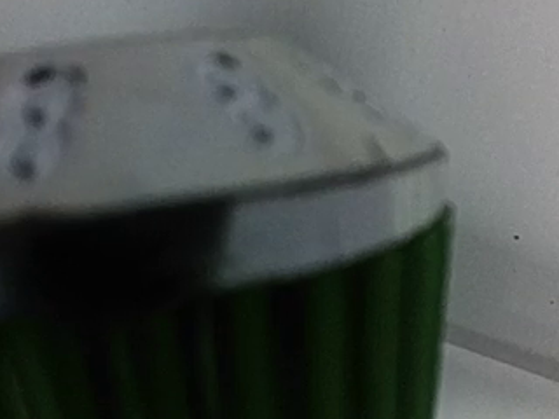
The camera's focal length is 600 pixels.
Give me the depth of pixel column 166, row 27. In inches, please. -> Roughly 6.9 in.
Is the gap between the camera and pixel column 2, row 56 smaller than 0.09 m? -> Nope
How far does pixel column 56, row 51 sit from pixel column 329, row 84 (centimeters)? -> approx 8.3 cm
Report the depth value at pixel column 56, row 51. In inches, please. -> 6.7 in or so.
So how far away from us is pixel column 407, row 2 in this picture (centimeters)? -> I'd say 18.5 cm.
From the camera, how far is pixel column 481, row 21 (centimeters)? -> Roughly 18.8 cm.
